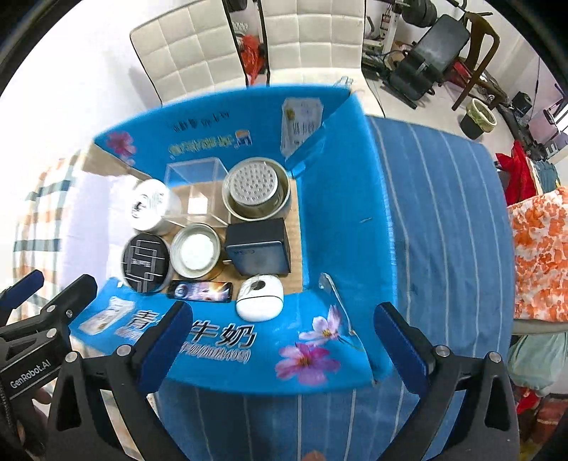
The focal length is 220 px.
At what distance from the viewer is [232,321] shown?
21.7cm

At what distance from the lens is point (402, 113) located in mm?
1014

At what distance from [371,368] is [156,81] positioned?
3.094 feet

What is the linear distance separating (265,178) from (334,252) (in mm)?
105

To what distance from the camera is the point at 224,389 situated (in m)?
0.130

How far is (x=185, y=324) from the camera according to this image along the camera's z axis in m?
0.097

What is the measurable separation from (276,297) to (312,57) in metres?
0.807

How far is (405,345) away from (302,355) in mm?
114

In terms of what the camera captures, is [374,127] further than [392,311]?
Yes

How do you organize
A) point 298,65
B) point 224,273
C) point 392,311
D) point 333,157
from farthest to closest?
1. point 298,65
2. point 224,273
3. point 333,157
4. point 392,311

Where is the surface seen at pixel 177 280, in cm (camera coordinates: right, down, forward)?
(-13.6, 5.2, 25.6)

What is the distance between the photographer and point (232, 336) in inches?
7.65

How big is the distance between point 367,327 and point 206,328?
0.515ft

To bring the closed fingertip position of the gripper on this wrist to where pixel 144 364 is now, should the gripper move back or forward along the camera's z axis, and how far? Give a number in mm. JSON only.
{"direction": "back", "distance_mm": 72}

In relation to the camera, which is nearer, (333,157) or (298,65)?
(333,157)

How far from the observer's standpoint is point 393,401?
19.2 centimetres

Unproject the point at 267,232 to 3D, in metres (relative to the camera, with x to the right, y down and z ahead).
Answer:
(-0.015, -0.008, 0.212)

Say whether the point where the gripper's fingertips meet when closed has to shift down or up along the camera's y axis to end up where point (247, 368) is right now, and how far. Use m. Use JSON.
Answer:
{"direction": "down", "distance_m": 0.068}

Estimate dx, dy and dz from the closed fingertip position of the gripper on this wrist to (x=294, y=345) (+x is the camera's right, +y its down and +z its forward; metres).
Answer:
(0.009, 0.058, 0.050)

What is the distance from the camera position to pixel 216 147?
9.86 inches

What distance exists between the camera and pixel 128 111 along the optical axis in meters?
0.609

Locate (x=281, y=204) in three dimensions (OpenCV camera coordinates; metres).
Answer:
(-0.001, -0.039, 0.232)

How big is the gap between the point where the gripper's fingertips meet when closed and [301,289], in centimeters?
12.5

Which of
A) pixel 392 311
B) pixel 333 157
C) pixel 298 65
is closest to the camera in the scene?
pixel 392 311

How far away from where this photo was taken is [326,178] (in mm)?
227

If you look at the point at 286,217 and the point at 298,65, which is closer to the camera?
the point at 286,217

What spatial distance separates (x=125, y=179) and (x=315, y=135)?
28.7 centimetres
